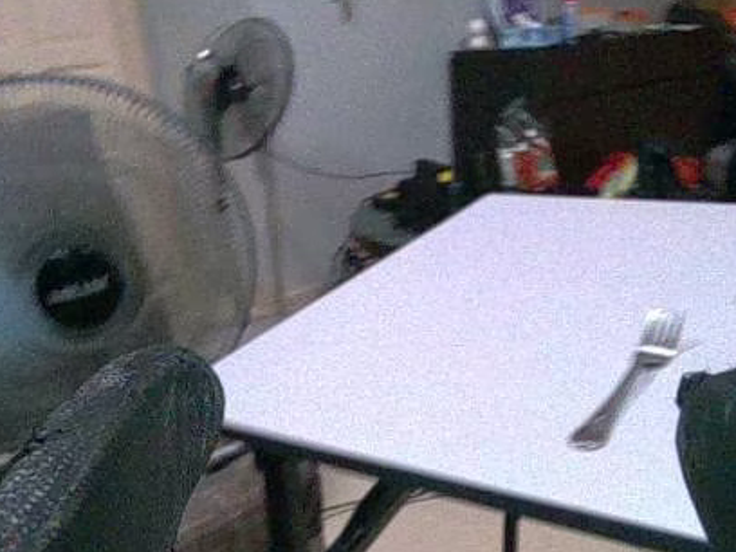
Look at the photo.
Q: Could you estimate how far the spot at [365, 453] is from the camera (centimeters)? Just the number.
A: 46.4
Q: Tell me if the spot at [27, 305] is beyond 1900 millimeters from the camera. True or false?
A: false
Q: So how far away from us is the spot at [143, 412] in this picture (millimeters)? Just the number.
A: 78
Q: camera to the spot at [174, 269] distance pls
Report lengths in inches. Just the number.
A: 35.8
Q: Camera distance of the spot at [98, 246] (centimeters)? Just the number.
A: 85.0
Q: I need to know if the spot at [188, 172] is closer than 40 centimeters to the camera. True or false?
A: false
